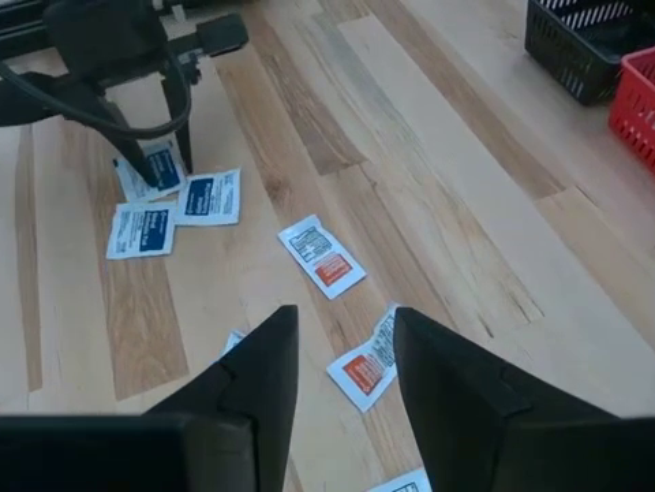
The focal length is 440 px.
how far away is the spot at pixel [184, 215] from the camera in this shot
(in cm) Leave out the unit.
33.2
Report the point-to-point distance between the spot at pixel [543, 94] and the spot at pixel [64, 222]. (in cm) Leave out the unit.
40.8
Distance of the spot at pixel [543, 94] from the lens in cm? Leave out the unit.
38.8
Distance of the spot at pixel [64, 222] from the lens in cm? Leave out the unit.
33.2
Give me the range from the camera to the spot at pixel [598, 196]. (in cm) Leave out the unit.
32.9
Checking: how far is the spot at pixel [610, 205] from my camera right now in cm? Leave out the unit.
32.4
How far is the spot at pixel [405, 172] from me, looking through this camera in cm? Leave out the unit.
34.7
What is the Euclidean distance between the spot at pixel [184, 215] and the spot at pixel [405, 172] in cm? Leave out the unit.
17.3
